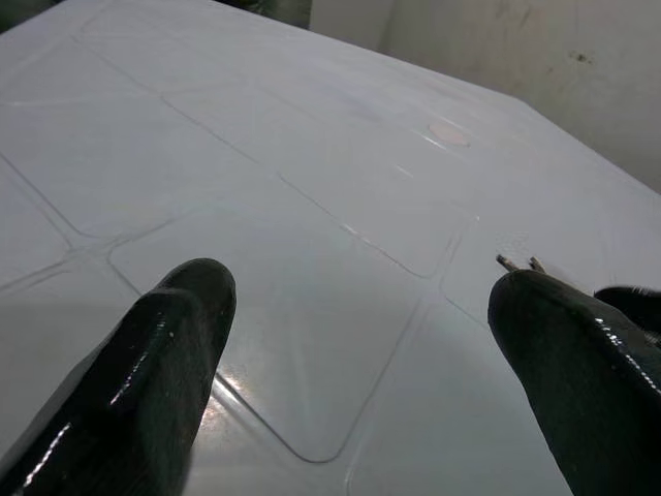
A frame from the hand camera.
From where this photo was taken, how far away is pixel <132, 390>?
5.8 centimetres
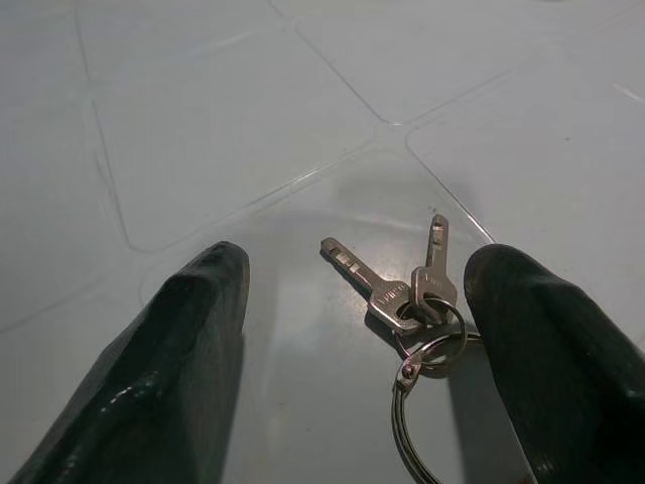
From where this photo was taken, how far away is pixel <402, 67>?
19.6 centimetres
